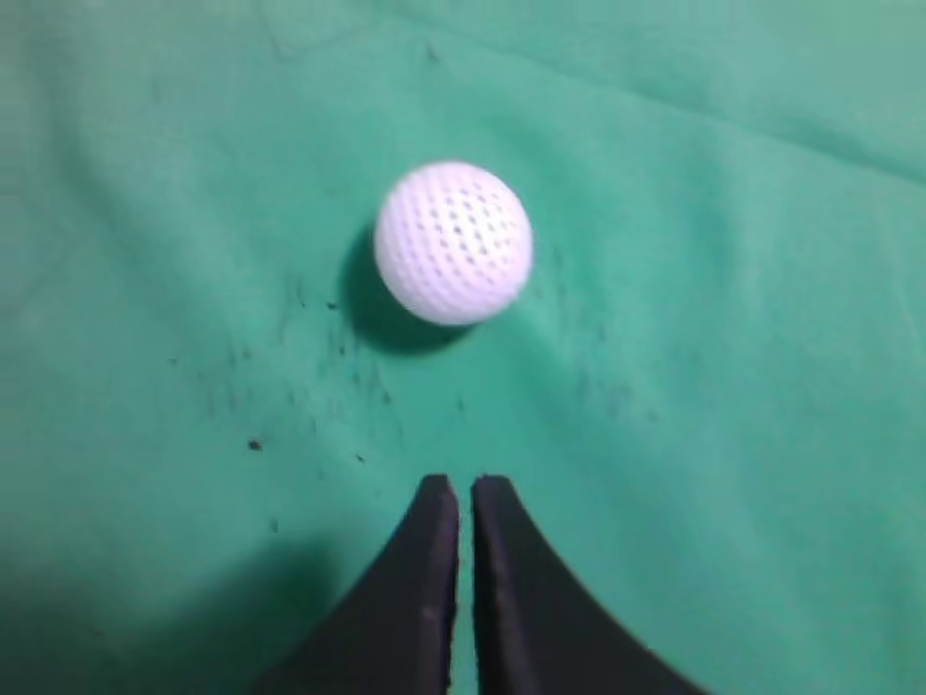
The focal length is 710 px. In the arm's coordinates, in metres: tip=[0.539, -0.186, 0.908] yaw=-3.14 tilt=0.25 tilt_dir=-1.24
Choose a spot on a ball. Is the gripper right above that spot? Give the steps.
Ball: pixel (455, 238)
Where the gripper would land: (479, 344)
Gap right in the image ≈ -0.005 m
Gap up in the image ≈ 0.035 m
Image right, in the arm's axes = (cos(yaw), sin(yaw)) = (cos(-3.14), sin(-3.14)) = (-1.000, -0.002)
Image up, in the arm's axes = (-sin(yaw), cos(yaw)) = (0.002, -1.000)
Move = gap right · image right + gap up · image up = -0.005 · (-1.000, -0.002) + 0.035 · (0.002, -1.000) = (0.005, -0.035) m
Goal = tip + move = (0.539, -0.186) + (0.005, -0.035) = (0.544, -0.221) m
Length of the move = √(0.005² + (-0.035)²) = 0.035 m
Lined up (within 0.02 m)? 0.035 ≥ 0.02, so no
